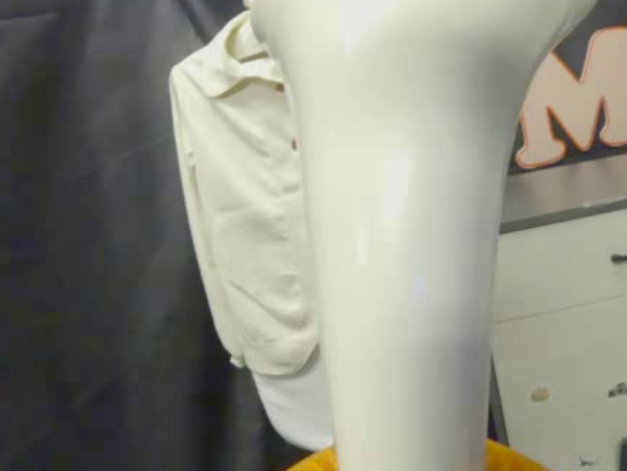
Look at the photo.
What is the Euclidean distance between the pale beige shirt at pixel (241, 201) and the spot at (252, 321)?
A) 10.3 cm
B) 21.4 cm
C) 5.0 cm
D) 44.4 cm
B

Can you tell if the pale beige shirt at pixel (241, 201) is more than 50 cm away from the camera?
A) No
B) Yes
B

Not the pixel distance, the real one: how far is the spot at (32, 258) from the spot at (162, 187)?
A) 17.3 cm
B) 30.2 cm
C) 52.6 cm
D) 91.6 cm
B

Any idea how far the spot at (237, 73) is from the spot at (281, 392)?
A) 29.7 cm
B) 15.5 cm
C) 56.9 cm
C

